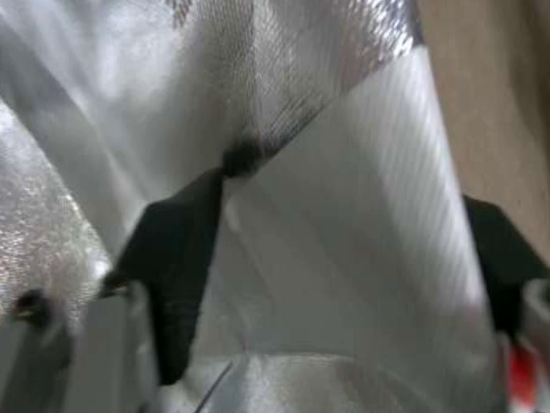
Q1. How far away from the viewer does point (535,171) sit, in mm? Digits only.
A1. 599

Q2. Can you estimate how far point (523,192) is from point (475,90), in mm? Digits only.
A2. 133

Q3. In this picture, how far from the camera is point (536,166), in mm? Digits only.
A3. 606

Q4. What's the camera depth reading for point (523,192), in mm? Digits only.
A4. 564

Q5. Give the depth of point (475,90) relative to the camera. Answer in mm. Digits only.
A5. 559

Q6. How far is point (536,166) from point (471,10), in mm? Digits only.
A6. 216

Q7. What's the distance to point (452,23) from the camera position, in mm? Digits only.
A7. 578

